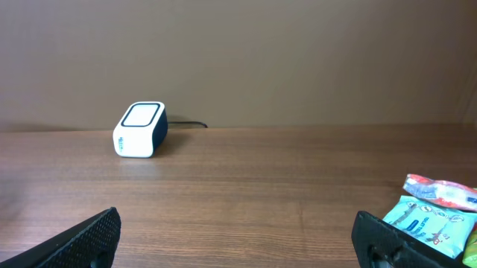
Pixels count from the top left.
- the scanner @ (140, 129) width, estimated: 4.4in.
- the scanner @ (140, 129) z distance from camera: 19.8in.
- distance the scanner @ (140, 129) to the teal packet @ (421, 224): 19.3in.
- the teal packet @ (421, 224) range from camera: 11.6in.
